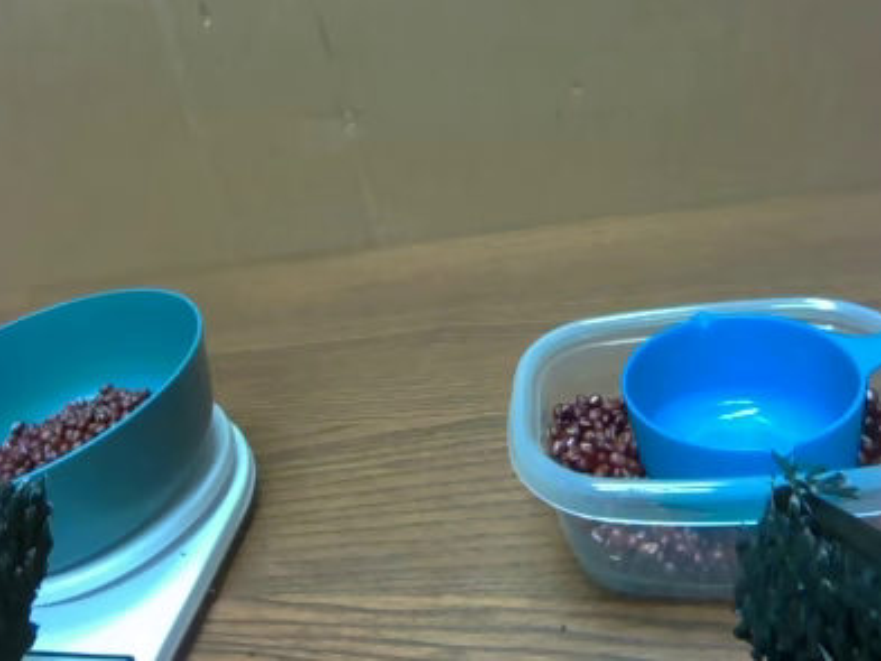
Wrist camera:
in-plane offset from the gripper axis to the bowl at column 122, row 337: Left by 0.166m / down by 0.146m
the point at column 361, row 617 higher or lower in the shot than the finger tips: Lower
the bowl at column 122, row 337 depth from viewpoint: 0.418m
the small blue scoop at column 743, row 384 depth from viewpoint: 0.321m
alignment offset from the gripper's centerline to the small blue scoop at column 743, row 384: Right by 0.148m / down by 0.115m
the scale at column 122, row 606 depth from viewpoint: 0.312m
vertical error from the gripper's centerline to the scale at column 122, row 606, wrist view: Down by 0.197m
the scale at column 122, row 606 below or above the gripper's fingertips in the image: Below
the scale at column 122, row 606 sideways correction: Left by 0.124m
